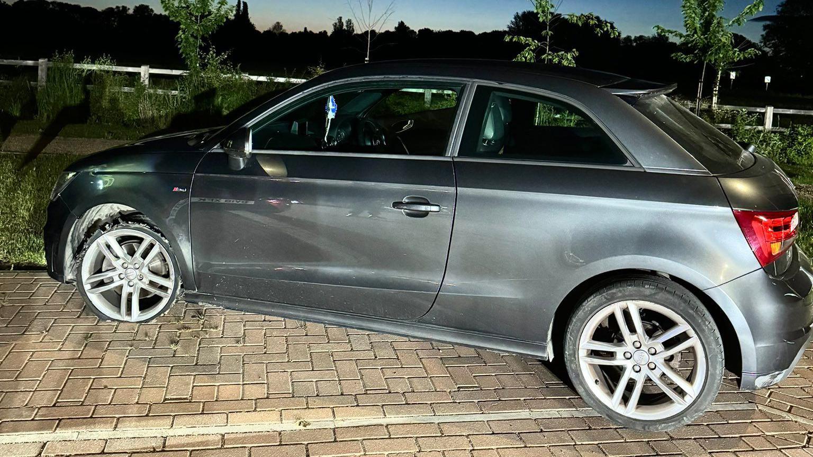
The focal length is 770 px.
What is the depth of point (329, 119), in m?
4.711
